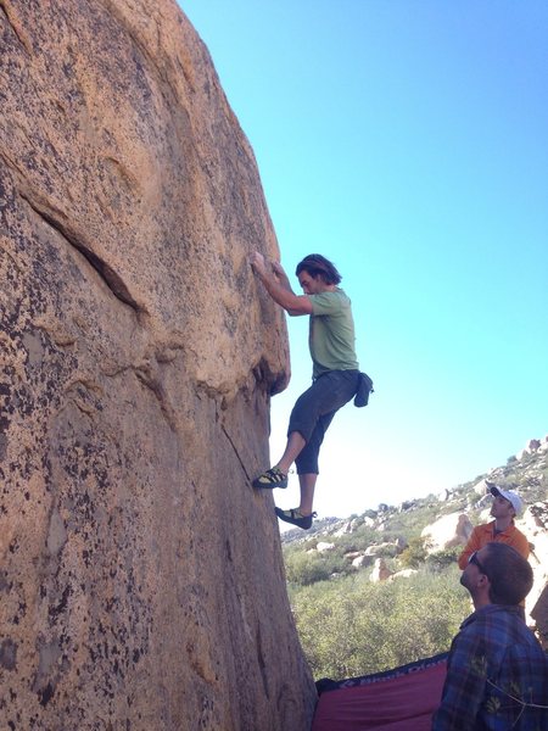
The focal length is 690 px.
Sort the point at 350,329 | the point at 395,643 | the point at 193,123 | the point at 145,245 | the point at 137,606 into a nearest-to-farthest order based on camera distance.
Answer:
the point at 137,606 → the point at 145,245 → the point at 193,123 → the point at 350,329 → the point at 395,643

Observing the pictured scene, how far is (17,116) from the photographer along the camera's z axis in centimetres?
253

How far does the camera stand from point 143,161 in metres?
3.30

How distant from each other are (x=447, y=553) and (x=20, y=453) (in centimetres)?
1725

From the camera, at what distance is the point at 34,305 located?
2.34 metres

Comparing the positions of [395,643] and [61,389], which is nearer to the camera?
[61,389]

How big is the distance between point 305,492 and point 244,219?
6.51 feet

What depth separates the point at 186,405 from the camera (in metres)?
3.38

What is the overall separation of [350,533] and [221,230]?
2772cm

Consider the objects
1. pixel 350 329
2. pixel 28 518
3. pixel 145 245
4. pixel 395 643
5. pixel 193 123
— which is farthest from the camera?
pixel 395 643

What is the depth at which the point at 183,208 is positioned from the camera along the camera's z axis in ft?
12.3

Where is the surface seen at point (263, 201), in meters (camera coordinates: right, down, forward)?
(-0.08, -1.31, 5.57)

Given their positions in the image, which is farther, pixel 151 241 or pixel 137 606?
pixel 151 241

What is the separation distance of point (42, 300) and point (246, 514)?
7.00 feet

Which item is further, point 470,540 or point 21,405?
point 470,540

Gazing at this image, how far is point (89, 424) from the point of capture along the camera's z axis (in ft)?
8.38

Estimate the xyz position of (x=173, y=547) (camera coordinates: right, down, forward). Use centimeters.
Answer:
(-43, 77, 294)

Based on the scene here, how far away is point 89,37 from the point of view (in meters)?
3.16

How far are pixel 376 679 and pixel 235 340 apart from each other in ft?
9.87

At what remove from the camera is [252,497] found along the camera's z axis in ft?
14.3

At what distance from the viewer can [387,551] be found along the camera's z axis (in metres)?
21.6

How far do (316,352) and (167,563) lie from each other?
2.69 meters

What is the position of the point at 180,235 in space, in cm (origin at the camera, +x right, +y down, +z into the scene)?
(-49, -68, 366)
